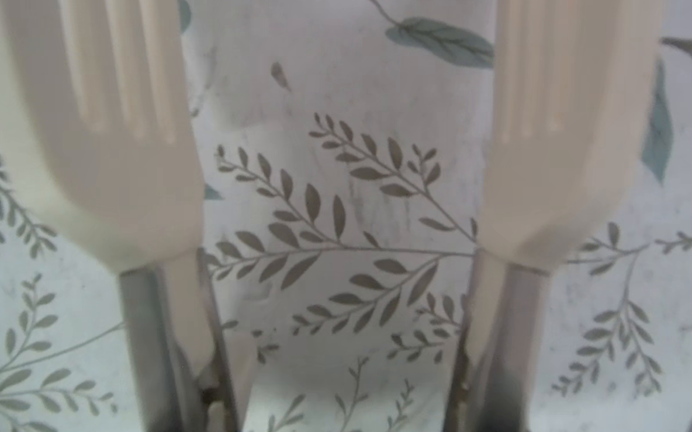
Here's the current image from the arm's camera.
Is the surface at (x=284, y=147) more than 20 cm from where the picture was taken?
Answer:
no
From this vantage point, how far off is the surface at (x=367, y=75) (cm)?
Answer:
9.8 cm
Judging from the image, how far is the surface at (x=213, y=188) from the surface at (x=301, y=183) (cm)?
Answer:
2.3 cm
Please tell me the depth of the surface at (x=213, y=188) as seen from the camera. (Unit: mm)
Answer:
101 mm
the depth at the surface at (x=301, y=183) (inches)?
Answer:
4.0 in
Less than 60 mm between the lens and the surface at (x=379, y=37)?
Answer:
no
